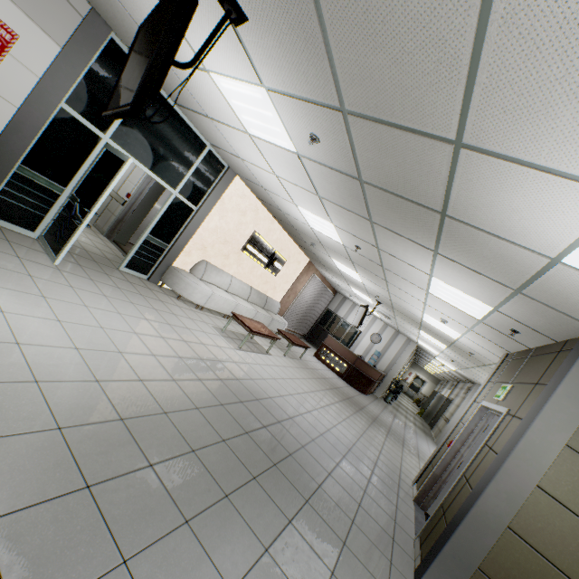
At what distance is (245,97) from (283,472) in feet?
14.4

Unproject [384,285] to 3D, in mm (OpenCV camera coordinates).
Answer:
(2455, -105, 7445)

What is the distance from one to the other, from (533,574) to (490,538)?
1.28ft

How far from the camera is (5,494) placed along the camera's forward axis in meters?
1.53

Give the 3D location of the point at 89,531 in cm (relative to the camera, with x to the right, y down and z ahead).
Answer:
(-112, 135, 162)

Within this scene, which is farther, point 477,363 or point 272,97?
point 477,363

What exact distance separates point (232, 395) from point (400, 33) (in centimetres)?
426

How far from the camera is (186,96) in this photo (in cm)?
456

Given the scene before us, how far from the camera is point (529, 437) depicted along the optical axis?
2.97 meters

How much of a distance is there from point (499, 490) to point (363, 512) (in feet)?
5.32

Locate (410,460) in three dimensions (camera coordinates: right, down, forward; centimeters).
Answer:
(315, 445, 755)

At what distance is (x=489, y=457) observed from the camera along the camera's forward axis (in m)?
3.46

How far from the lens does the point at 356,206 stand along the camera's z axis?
4.15 m

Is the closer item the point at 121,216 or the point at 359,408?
the point at 121,216

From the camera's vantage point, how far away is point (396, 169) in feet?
9.11

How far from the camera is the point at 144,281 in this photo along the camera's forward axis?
21.4 ft

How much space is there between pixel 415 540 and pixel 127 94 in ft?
18.7

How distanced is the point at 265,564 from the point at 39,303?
341 cm

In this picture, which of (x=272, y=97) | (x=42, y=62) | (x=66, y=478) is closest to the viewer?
(x=66, y=478)

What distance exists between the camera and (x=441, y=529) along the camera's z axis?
3371 mm

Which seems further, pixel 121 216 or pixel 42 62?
pixel 121 216

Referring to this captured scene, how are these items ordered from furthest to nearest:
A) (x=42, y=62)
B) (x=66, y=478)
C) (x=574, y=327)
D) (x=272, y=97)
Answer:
(x=42, y=62)
(x=574, y=327)
(x=272, y=97)
(x=66, y=478)

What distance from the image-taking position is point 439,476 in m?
5.09
